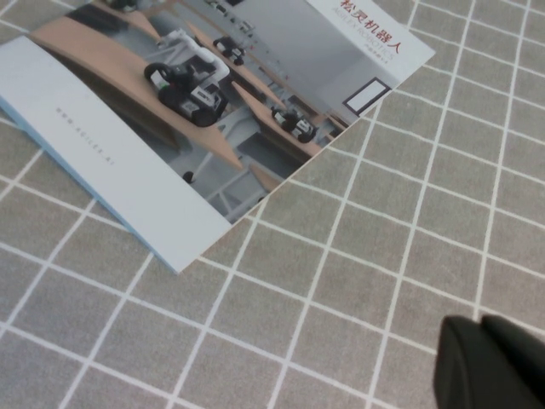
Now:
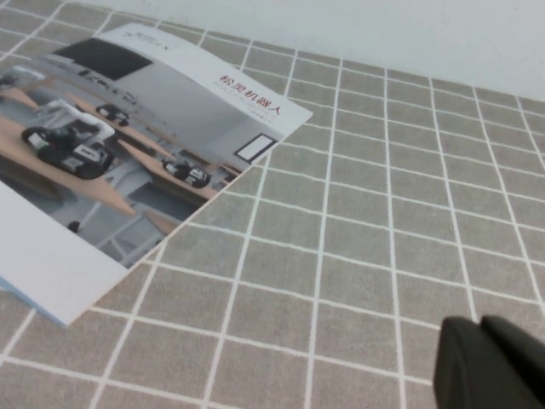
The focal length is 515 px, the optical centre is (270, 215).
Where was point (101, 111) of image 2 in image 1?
[218, 45]
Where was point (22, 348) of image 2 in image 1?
[141, 288]
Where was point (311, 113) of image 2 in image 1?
[433, 52]
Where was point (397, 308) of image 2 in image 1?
[479, 295]
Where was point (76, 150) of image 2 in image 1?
[193, 92]
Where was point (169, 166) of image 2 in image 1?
[277, 115]
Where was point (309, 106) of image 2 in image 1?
[433, 43]
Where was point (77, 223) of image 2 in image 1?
[191, 174]
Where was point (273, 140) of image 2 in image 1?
[387, 87]
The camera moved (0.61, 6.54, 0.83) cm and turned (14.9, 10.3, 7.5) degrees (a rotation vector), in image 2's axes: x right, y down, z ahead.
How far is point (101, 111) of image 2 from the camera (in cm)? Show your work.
Match in image 1: (218, 45)
Lens distortion: small
Corrected for the turn = (218, 45) rotated by (-14.9, -10.3, -7.5) degrees = (113, 195)
Disparity in y = 195 − 111 = 84 px
Pixels from centre = 195 − 215 = -20 px
Depth = (focal length × move down − pixels from centre × move ahead) / disparity = (515 × 6.54 − (-20) × 0.83) / 84 = (3368.1 − (-16.6)) / 84 = 3384.7 / 84 = 40.3 cm
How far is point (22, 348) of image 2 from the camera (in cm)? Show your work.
Match in image 1: (141, 288)
Lens distortion: small
Corrected for the turn = (141, 288) rotated by (-14.9, -10.3, -7.5) degrees = (43, 470)
Disparity in y = 470 − 348 = 122 px
Pixels from centre = 470 − 215 = 255 px
Depth = (focal length × move down − pixels from centre × move ahead) / disparity = (515 × 6.54 − 255 × 0.83) / 122 = (3368.1 − 211.65) / 122 = 3156.45 / 122 = 25.9 cm
